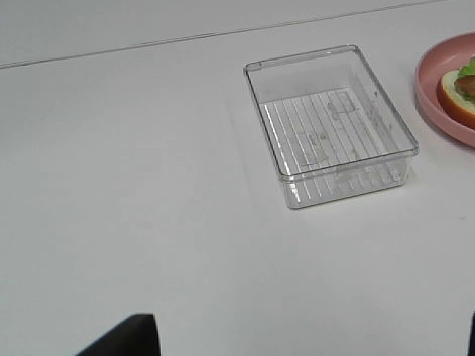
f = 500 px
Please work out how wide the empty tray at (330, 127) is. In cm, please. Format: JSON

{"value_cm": 13.4}

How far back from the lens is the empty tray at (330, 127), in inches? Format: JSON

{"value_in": 21.8}

